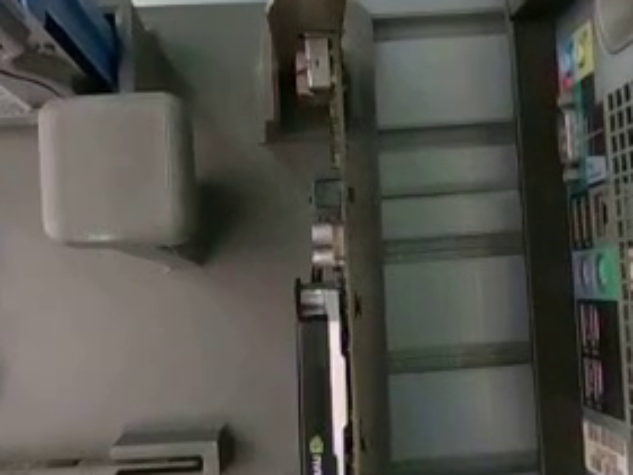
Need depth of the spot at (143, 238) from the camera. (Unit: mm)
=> 176 millimeters or so.
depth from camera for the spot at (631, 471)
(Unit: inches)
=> Close to 10.4 inches.
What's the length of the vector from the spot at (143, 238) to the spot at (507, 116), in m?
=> It's about 0.186 meters.
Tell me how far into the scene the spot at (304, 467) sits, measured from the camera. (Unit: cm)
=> The camera is 23.9 centimeters from the spot at (304, 467).
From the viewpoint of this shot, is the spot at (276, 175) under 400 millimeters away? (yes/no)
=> Yes
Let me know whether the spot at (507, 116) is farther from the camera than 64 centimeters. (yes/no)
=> No
